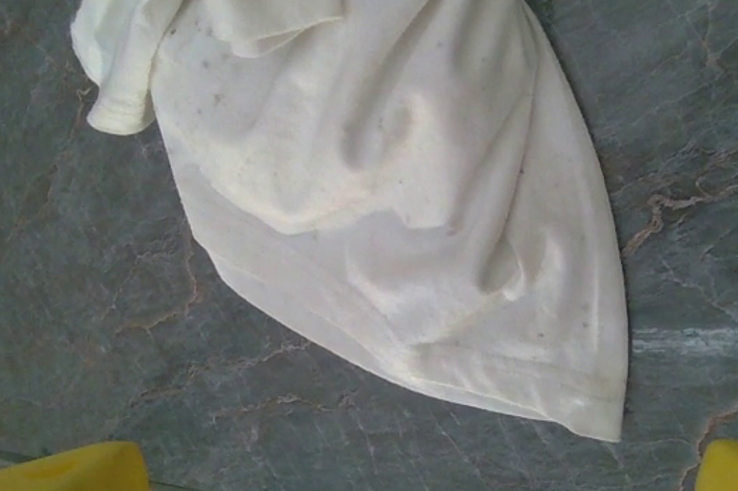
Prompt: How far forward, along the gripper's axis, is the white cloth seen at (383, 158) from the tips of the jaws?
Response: Approx. 10 cm.

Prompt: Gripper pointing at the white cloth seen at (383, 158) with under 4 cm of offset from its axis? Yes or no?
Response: Yes.

